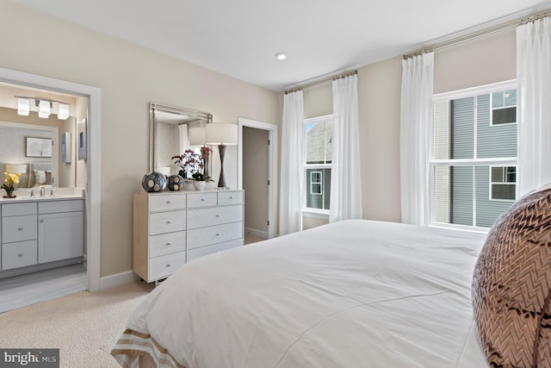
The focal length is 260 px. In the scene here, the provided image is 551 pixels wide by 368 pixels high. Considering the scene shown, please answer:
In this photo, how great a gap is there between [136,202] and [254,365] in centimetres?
260

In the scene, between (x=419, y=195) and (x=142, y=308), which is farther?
(x=419, y=195)

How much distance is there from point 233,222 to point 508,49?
345cm

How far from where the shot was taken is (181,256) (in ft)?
9.56

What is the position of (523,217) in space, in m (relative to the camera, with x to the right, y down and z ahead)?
(0.62, 0.08, 0.66)

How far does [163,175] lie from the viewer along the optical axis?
2.95 meters

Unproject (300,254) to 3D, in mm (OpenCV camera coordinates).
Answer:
(136, 378, 1414)

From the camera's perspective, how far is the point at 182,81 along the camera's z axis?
346 centimetres

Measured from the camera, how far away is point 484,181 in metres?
2.90

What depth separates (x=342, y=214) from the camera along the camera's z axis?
3.70 m

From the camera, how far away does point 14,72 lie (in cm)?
229

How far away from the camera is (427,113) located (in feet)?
9.69

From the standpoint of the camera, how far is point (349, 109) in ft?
11.9

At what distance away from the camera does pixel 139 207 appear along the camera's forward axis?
286 centimetres

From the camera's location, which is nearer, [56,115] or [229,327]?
[229,327]

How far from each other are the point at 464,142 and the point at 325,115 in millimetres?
1855

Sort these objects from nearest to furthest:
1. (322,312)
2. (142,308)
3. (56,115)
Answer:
(322,312), (142,308), (56,115)

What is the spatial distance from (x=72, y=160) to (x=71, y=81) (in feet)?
5.49

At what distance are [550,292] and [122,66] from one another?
11.9ft

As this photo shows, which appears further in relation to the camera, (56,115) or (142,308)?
(56,115)

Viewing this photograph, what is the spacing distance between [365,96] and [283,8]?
5.56ft

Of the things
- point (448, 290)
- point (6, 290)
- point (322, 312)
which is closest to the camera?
point (322, 312)

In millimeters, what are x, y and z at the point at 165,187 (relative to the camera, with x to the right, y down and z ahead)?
(-1278, 40, 3076)
